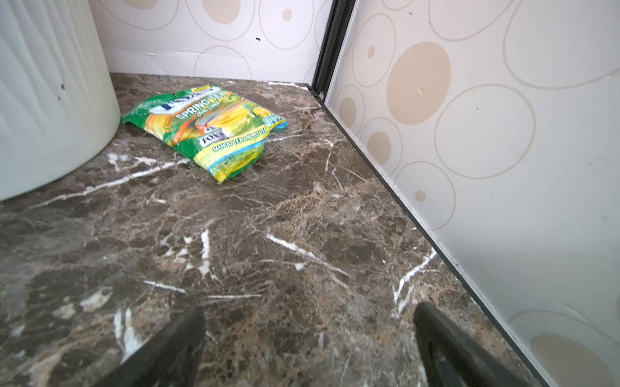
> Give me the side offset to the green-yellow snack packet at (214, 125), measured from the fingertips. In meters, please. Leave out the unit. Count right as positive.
-0.102
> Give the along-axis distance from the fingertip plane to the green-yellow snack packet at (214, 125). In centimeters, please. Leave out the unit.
18.3
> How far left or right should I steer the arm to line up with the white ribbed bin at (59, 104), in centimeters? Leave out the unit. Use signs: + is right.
-19.1
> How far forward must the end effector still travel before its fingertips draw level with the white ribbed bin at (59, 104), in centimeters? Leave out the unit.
11.8
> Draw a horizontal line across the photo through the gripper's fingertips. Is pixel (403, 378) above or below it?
below
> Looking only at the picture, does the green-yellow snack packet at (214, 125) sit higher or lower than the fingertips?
higher
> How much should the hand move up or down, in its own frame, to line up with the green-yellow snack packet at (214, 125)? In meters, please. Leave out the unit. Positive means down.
-0.041
